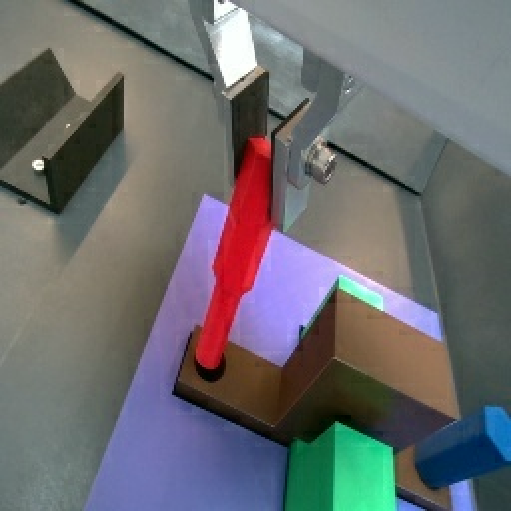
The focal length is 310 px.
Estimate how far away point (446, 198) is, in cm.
43.3
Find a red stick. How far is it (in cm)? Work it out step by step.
Position in the image: (248, 228)
Edges: (219, 250), (259, 261)
Size in the image = √((259 − 219)² + (261 − 250)²) = 41 px
True size ≈ 2.1 cm
Depth = focal length × true size / size in the image = 310 × 2.1 / 41 = 15.9 cm
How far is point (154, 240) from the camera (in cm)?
29.6
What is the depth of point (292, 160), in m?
0.119
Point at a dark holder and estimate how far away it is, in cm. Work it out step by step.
Position in the image: (46, 122)
Edges: (30, 198), (69, 83)
Size in the image = √((69 − 30)² + (198 − 83)²) = 121 px
True size ≈ 12.4 cm
Depth = focal length × true size / size in the image = 310 × 12.4 / 121 = 31.8 cm
